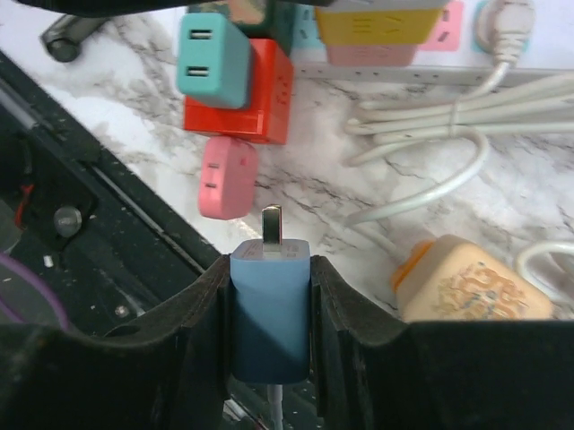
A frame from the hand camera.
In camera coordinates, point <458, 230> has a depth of 26 cm.
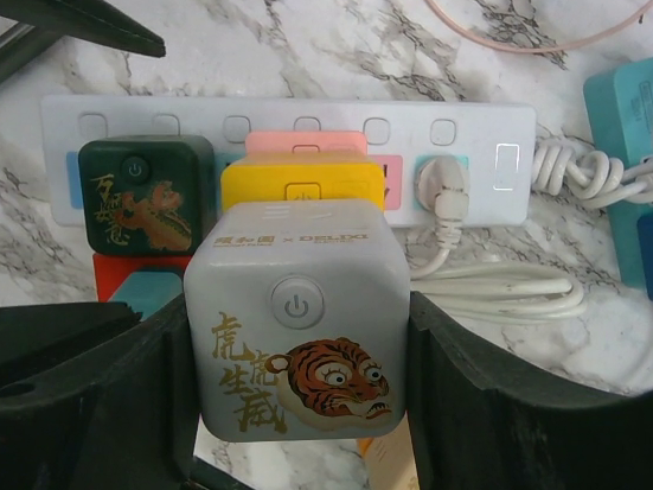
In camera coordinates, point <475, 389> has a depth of 8 cm.
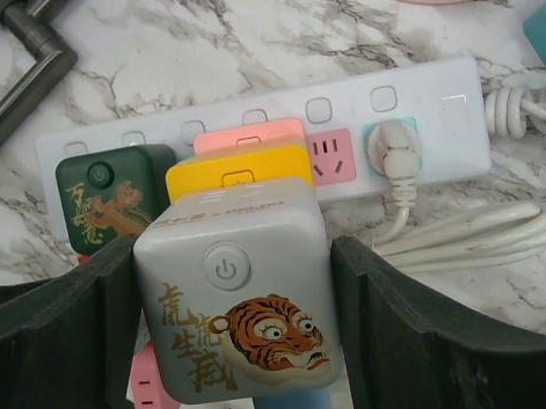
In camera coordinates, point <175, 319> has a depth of 13 cm.
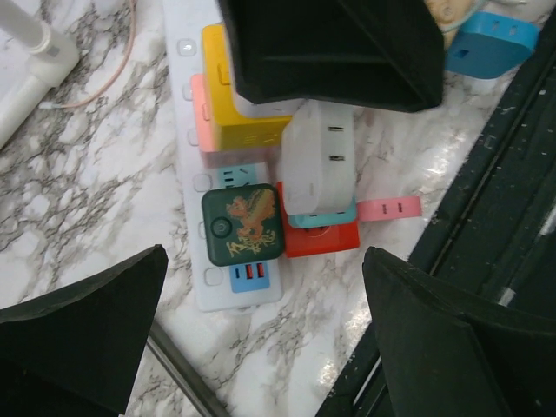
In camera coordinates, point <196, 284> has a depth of 30 cm.
